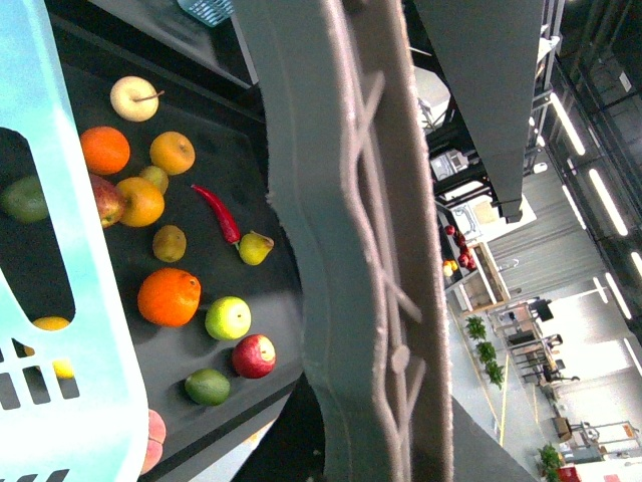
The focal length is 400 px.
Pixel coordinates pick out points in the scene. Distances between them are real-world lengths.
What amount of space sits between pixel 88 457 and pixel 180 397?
1.504 feet

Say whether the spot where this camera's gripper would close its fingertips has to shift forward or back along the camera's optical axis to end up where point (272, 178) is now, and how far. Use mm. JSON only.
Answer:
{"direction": "back", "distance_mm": 32}

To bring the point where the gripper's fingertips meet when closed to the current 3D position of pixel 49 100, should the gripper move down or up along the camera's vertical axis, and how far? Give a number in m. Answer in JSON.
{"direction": "up", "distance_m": 0.088}

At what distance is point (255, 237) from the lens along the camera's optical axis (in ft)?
2.90

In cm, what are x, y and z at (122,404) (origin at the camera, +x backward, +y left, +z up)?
(-20.3, 10.1, -8.1)

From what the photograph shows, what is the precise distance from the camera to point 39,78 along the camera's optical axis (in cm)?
17.9

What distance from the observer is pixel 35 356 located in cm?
21.8

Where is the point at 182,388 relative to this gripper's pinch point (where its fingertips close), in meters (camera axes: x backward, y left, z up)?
(-0.530, 0.228, -0.206)

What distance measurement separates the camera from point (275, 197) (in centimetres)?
6.9

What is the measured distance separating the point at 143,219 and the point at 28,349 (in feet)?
1.42

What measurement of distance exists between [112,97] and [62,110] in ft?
1.99

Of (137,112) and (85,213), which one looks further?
(137,112)

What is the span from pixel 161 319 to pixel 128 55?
488 mm

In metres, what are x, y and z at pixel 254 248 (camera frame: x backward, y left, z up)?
(-0.872, 0.143, -0.008)

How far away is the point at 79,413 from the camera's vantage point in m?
0.21

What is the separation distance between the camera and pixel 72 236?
7.54 inches

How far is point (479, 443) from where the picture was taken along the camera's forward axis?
66 mm

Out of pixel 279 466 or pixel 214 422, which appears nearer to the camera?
pixel 279 466

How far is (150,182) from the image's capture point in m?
0.69

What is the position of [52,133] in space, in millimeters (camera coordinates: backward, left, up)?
(-185, 125, 52)

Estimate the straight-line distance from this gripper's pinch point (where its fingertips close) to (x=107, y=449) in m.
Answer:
0.17

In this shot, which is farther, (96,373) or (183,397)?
(183,397)

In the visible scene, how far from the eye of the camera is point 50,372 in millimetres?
212

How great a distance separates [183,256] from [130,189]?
0.17 metres

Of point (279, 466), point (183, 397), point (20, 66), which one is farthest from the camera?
point (183, 397)

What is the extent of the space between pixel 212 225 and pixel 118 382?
0.66 metres

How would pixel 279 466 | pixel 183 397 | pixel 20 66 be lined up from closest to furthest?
1. pixel 279 466
2. pixel 20 66
3. pixel 183 397
